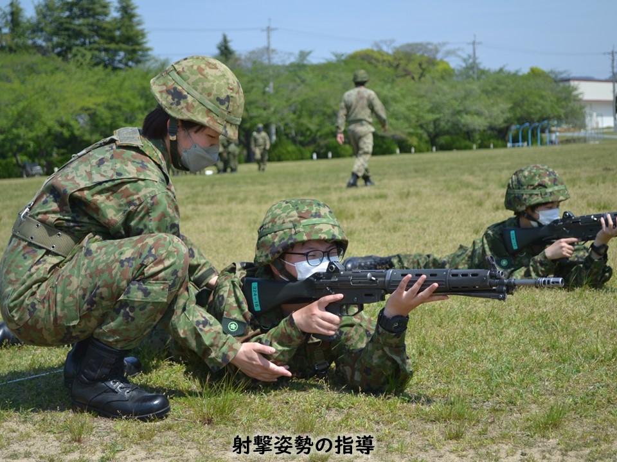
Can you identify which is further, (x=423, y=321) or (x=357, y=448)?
(x=423, y=321)

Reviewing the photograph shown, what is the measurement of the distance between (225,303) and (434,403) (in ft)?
4.45

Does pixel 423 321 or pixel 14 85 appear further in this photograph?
pixel 14 85

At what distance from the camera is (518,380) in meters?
4.27

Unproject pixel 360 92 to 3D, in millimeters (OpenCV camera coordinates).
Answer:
(1304, -3449, 18572)

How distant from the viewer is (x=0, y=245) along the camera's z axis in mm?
11101

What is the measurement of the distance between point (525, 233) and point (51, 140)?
156 feet

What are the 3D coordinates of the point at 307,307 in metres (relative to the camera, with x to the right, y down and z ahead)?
(-0.01, 0.42, 4.07)

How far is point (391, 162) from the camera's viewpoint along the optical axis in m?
38.9

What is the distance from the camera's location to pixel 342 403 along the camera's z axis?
13.5ft

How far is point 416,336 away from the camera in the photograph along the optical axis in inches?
208

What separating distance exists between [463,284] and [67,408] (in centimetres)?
231

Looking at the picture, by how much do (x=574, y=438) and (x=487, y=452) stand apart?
44cm

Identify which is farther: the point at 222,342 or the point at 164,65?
the point at 164,65

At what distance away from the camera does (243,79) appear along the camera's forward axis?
63276mm

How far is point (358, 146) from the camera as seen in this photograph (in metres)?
18.4

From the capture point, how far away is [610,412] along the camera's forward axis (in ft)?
12.4

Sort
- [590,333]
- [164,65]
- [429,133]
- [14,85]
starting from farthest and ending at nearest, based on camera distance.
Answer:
[429,133] → [164,65] → [14,85] → [590,333]

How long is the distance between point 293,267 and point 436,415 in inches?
45.7

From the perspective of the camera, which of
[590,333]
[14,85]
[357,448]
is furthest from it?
[14,85]

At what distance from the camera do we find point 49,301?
381 cm

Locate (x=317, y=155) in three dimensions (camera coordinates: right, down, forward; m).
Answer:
(0.81, -6.55, 64.69)

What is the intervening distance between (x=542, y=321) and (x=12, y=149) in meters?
47.8
